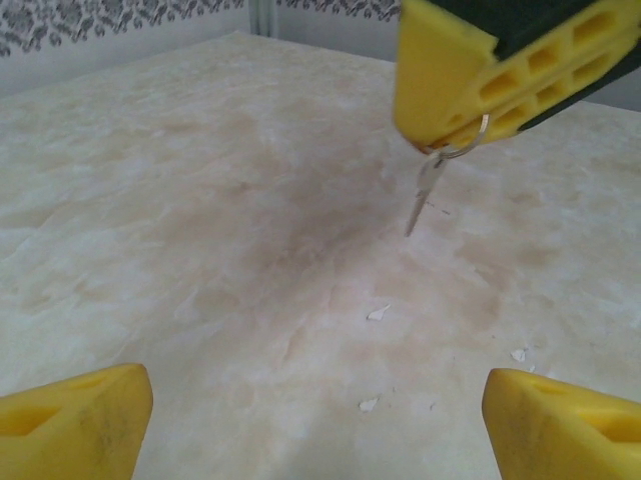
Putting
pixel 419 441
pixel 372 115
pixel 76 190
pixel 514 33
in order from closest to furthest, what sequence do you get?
pixel 514 33, pixel 419 441, pixel 76 190, pixel 372 115

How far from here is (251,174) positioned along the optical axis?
0.323 meters

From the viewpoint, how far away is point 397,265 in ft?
0.799

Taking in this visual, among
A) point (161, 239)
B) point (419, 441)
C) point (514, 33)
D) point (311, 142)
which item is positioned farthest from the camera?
point (311, 142)

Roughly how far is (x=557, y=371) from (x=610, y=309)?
0.063m

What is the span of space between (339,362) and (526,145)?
0.999 feet

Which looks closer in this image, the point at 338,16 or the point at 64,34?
the point at 64,34

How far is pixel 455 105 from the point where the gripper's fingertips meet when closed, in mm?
83

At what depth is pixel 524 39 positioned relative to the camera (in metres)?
0.092

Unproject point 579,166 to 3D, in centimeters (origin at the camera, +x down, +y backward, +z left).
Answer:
(-6.8, -34.4, -23.4)

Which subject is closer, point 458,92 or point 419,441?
point 458,92

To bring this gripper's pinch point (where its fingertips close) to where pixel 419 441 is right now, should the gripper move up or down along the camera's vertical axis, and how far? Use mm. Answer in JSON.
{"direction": "down", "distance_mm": 48}

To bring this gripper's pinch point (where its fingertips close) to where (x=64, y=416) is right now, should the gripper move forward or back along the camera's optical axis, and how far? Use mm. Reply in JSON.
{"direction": "back", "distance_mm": 27}

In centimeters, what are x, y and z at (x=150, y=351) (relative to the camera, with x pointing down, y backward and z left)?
(5.3, -19.3, 8.0)

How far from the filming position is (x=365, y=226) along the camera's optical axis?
0.273 m

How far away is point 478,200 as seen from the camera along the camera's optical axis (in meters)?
0.300

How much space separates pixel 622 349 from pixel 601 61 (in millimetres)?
157

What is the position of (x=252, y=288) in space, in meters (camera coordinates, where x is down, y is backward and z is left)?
(0.026, -0.226, 0.035)

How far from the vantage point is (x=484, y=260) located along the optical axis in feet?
0.814

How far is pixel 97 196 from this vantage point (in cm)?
29.5

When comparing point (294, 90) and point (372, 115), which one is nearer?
point (372, 115)

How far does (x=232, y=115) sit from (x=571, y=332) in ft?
1.158

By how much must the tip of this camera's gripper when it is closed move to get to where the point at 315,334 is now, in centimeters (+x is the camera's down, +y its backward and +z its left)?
(1.3, -10.9, 0.0)

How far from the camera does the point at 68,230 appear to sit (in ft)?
0.861

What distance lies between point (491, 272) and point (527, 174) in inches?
5.48

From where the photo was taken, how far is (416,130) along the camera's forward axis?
0.399ft

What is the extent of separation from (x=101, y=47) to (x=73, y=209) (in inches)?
14.08
